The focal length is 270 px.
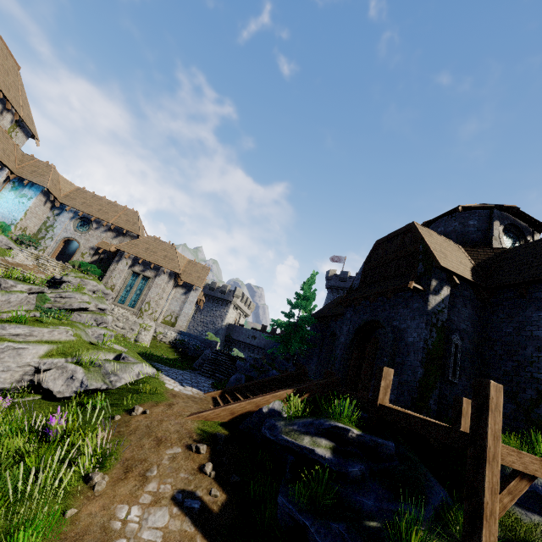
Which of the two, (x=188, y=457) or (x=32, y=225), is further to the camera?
(x=32, y=225)

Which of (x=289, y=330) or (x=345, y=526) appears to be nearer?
(x=345, y=526)

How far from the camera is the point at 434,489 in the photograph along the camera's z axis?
5.87 metres

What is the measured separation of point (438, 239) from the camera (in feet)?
45.2

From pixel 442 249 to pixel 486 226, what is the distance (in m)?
4.50

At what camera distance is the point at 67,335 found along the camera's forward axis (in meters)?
11.4

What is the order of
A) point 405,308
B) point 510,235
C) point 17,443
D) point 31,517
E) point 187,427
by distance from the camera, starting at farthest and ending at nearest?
point 510,235, point 405,308, point 187,427, point 17,443, point 31,517

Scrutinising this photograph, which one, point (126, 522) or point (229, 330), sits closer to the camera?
point (126, 522)

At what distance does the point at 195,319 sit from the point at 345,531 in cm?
5049

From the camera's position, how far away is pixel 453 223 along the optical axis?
52.7ft

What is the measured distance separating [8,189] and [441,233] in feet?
123

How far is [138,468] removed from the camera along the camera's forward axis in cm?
664

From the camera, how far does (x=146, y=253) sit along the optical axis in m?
28.4

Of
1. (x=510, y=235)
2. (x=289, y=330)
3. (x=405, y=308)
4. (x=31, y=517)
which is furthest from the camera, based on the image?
(x=289, y=330)

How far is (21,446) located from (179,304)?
2511cm

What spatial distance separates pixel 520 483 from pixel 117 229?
3529cm

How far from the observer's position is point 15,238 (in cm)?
2631

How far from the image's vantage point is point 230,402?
1030 centimetres

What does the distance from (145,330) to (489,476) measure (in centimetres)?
2701

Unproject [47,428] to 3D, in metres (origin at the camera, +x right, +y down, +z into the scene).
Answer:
(-5.92, 4.19, 7.19)

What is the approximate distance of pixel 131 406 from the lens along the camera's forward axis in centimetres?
904

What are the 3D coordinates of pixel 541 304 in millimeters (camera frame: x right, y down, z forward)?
(9938, 1229, 9953)

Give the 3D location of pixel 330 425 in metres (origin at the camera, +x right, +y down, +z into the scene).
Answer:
(1.51, 3.91, 6.85)
